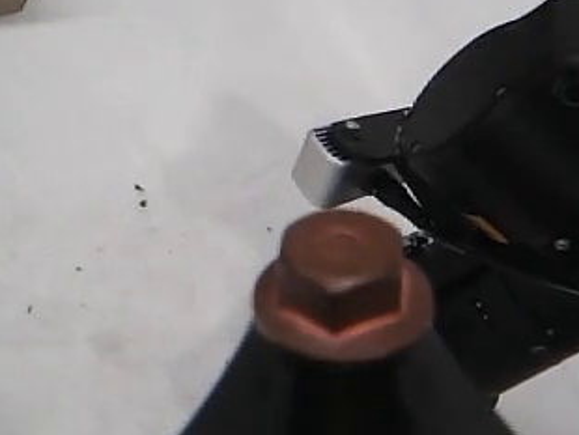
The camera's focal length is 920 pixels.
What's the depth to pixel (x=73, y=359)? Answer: 38.2 centimeters
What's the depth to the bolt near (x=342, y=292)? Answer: 9.8 centimeters
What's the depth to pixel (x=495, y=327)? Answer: 32.0 centimeters
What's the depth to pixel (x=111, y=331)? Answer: 39.7 centimeters
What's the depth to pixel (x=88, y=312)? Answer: 39.6 centimeters
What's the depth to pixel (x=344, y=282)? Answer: 9.8 centimeters
